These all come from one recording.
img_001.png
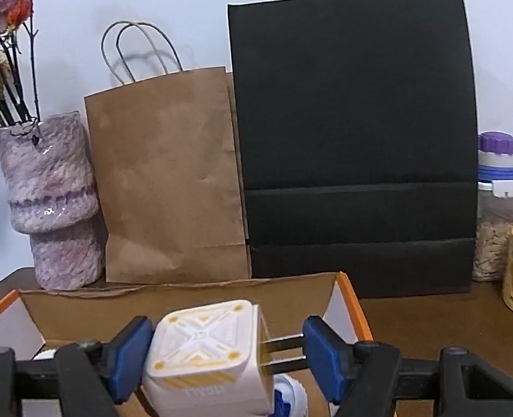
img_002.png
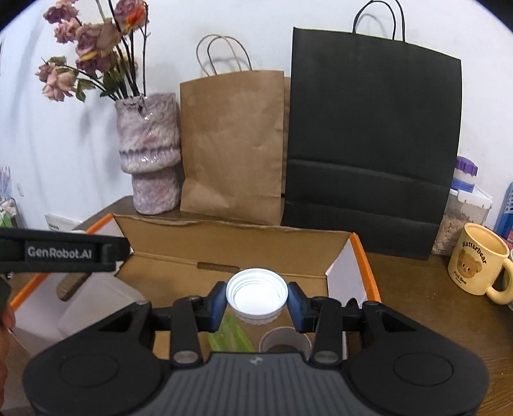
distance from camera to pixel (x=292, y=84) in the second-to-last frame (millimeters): 398
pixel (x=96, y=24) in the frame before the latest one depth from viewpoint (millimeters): 513
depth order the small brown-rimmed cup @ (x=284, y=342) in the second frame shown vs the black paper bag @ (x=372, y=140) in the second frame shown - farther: black paper bag
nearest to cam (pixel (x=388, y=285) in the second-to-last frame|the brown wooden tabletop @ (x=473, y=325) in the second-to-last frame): brown wooden tabletop @ (x=473, y=325) in the second-to-last frame
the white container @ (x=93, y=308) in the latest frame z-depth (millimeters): 181
